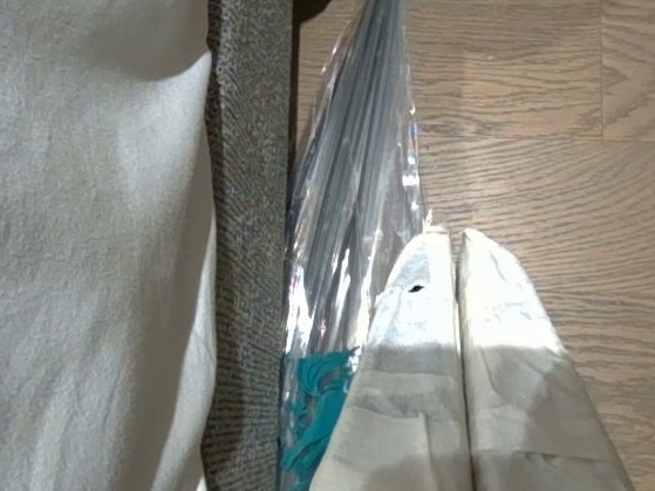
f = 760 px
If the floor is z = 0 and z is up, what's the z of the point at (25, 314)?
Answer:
roughly 47.1 cm
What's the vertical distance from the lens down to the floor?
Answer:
roughly 63.2 cm
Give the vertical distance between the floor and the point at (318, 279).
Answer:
roughly 4.3 cm
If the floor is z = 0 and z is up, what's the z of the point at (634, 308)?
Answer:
roughly 0.0 cm
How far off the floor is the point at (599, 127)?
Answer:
roughly 0.0 cm
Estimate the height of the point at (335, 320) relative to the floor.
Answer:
roughly 4.4 cm
